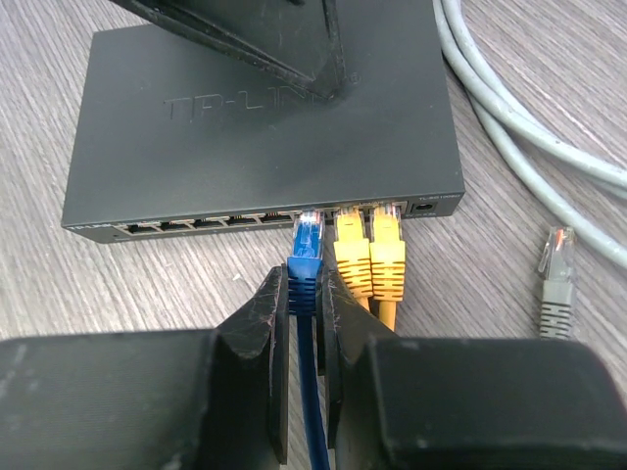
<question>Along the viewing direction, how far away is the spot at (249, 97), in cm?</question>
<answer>16</answer>
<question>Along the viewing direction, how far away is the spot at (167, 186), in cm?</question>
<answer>16</answer>
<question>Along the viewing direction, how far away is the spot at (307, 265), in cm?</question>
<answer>14</answer>
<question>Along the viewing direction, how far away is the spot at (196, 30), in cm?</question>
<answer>10</answer>
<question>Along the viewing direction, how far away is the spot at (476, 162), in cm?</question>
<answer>16</answer>
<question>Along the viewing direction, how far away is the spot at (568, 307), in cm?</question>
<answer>13</answer>
